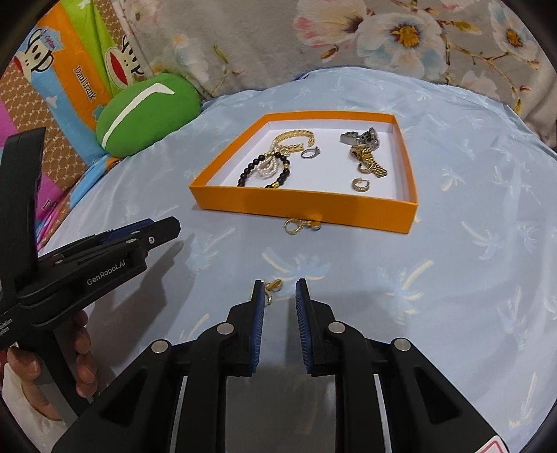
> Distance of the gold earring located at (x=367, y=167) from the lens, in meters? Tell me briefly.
Depth: 0.217 meters.
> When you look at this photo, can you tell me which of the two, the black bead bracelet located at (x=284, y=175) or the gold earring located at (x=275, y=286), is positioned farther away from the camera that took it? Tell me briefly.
The black bead bracelet is farther.
